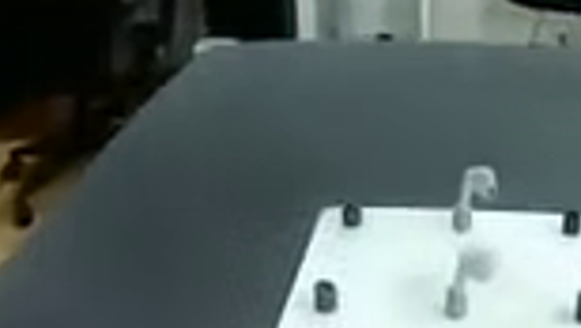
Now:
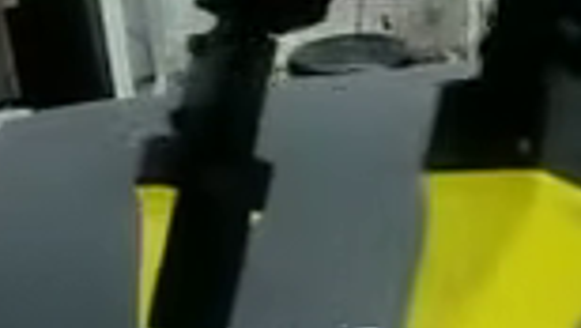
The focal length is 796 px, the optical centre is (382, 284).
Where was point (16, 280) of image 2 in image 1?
[218, 142]
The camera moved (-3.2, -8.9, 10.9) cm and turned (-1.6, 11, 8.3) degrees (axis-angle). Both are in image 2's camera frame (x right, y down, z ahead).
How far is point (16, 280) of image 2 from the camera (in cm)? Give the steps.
Match in image 1: (218, 142)
Lens distortion: too large to triangulate
Estimated depth ≈ 41.3 cm
